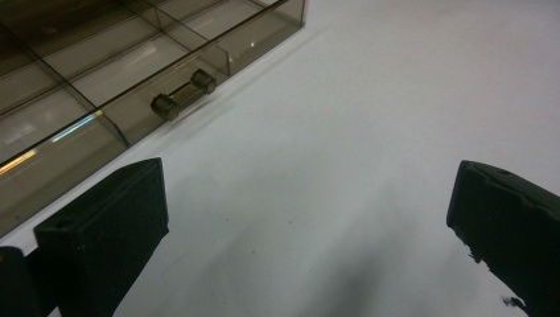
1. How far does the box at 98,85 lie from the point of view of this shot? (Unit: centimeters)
Looks like 16.7 cm.
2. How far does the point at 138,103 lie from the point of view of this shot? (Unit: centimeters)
Looks like 13.2 cm.
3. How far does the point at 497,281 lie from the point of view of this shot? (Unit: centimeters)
Looks like 11.7 cm.
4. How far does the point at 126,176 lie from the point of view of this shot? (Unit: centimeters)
Looks like 6.6 cm.
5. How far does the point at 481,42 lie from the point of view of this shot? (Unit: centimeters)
Looks like 21.2 cm.
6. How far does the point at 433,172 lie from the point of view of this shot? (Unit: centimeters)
Looks like 14.5 cm.
